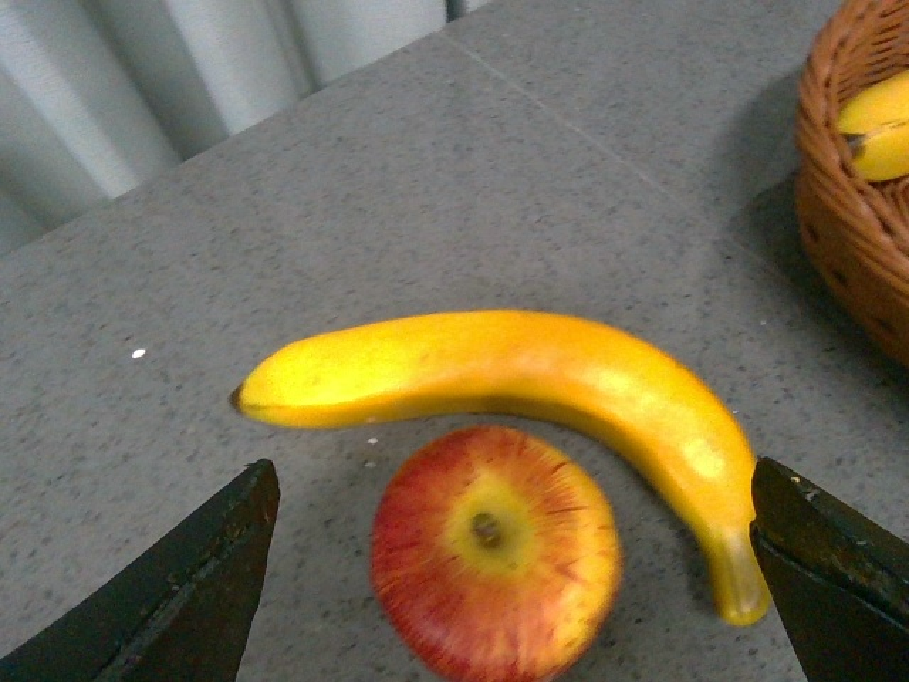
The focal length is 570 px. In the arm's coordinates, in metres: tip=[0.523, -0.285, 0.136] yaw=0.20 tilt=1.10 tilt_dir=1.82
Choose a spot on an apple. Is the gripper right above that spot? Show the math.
Apple: pixel (493, 553)
Spot straight below the gripper: (503, 534)
Error right in the image ~ -0.002 m
Error up in the image ~ -0.005 m
Image right, in the arm's axes = (cos(yaw), sin(yaw)) = (cos(0.20), sin(0.20)) = (0.980, 0.199)
Image up, in the arm's axes = (-sin(yaw), cos(yaw)) = (-0.199, 0.980)
Move = error right * image right + error up * image up = -0.002 * (0.980, 0.199) + (-0.005) * (-0.199, 0.980) = (-0.001, -0.005) m
New position = tip + move = (0.523, -0.285) + (-0.001, -0.005) = (0.522, -0.290) m
Distance to move = sqrt((-0.001)**2 + (-0.005)**2) = 0.005 m
Lined up (within 0.02 m)? 0.005 < 0.02, so yes
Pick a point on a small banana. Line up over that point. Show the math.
Small banana: pixel (526, 374)
Spot straight below the gripper: (503, 534)
Error right in the image ~ 0.010 m
Error up in the image ~ 0.059 m
Image right, in the arm's axes = (cos(yaw), sin(yaw)) = (cos(0.20), sin(0.20)) = (0.980, 0.199)
Image up, in the arm's axes = (-sin(yaw), cos(yaw)) = (-0.199, 0.980)
Move = error right * image right + error up * image up = 0.010 * (0.980, 0.199) + 0.059 * (-0.199, 0.980) = (-0.002, 0.060) m
New position = tip + move = (0.523, -0.285) + (-0.002, 0.060) = (0.521, -0.225) m
Distance to move = sqrt((-0.002)**2 + 0.060**2) = 0.060 m
Already lined up (within 0.02 m)? 0.060 >= 0.02, so no
